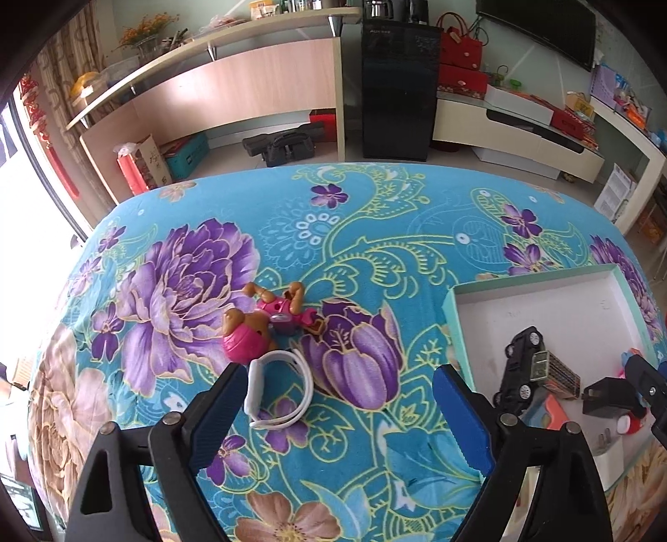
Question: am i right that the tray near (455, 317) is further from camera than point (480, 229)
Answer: No.

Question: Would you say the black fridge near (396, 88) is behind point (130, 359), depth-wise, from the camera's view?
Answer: Yes.

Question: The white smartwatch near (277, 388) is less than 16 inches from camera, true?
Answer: Yes.

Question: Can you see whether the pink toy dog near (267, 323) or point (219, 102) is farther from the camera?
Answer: Point (219, 102) is the more distant one.

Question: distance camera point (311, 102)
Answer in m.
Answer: Depth: 1.018 metres.

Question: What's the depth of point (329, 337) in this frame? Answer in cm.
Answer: 20.2 centimetres, roughly.

